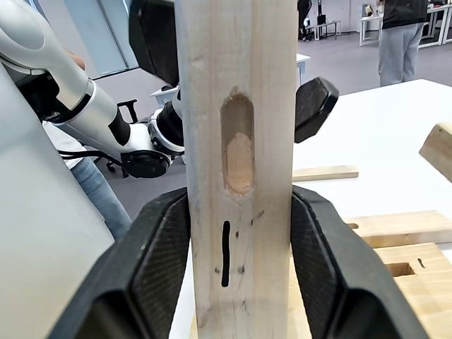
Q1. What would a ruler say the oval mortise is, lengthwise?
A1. Looks like 3.4 centimeters.

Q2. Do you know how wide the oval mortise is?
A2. Something like 1.1 centimeters.

